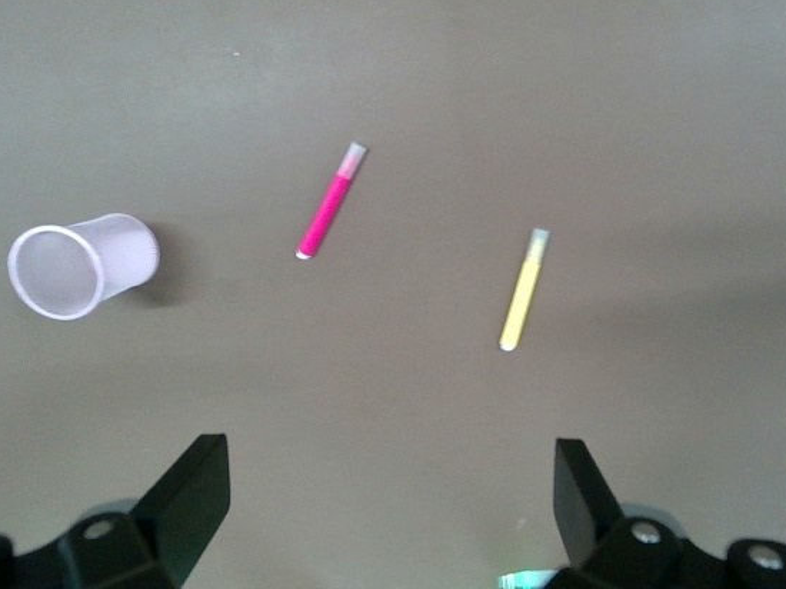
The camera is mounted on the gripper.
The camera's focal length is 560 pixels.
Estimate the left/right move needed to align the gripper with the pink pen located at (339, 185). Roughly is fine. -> 8 cm left
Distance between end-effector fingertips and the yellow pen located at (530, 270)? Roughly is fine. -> around 43 cm
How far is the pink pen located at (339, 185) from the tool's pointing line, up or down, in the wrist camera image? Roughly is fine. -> 8 cm up
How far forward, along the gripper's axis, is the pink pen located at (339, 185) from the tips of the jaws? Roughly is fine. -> around 41 cm
